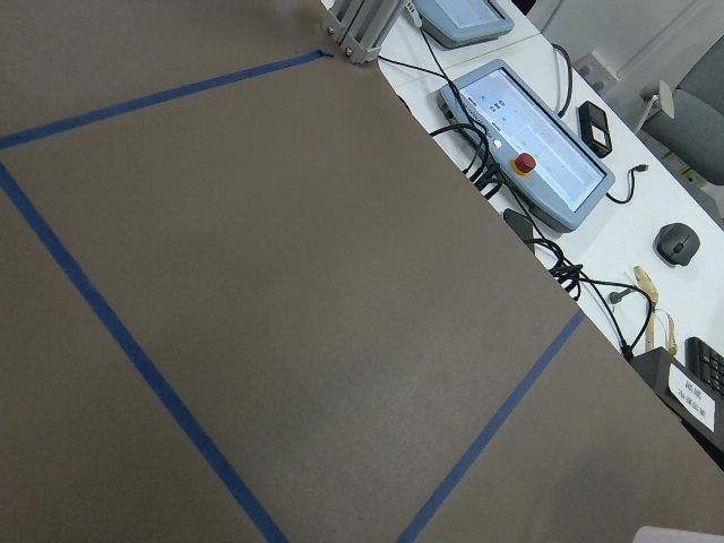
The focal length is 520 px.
### Camera distance of the surface at (641, 194) in inches?
Around 39.2 in

### The surface at (451, 467) and the surface at (329, 191): which is further from the camera?
The surface at (329, 191)

### How much farther than the surface at (312, 462) is the surface at (204, 137) from the camera in inches?
Around 3.5 in

### Tell me how far it is between the surface at (679, 316) and the surface at (312, 462). Give it in inches.
Around 29.2 in

### What's nearer the camera in this picture, the surface at (58, 502) or the surface at (679, 316)?
The surface at (58, 502)

